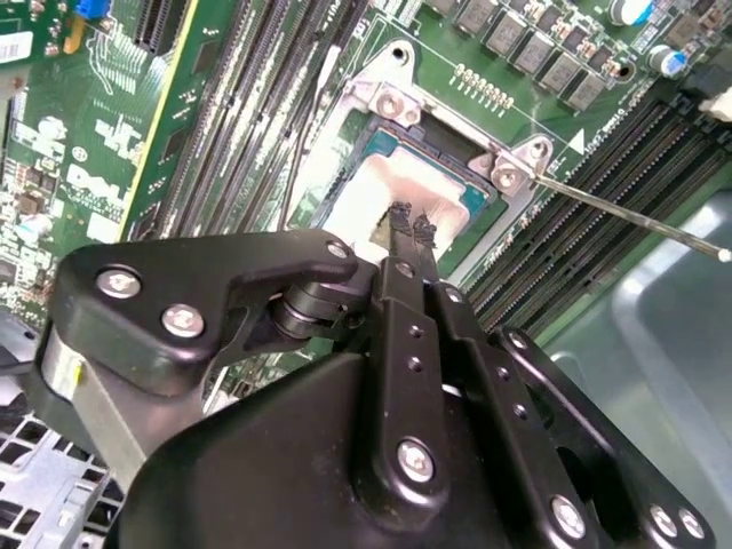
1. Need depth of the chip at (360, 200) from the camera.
It's 159 mm away.
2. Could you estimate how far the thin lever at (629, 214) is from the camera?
Roughly 111 mm from the viewpoint.
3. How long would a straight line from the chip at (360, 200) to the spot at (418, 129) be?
My estimate is 30 mm.
